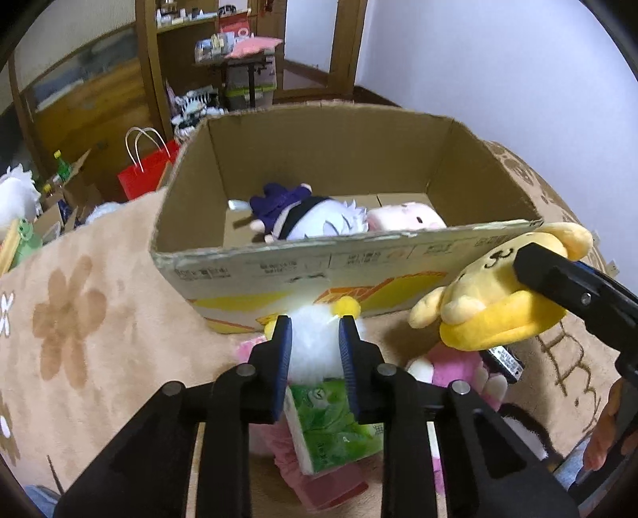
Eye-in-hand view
Tell me the distance from the viewpoint to point (514, 330).
(A) 0.14 m (B) 0.08 m
(B) 0.08 m
Between point (340, 107) and point (391, 146), what's closest to the camera?
(A) point (340, 107) (B) point (391, 146)
(A) point (340, 107)
i need the depth for point (328, 249)
(A) 0.05 m (B) 0.10 m
(B) 0.10 m
Range to point (359, 246)?
(A) 0.10 m (B) 0.15 m
(A) 0.10 m
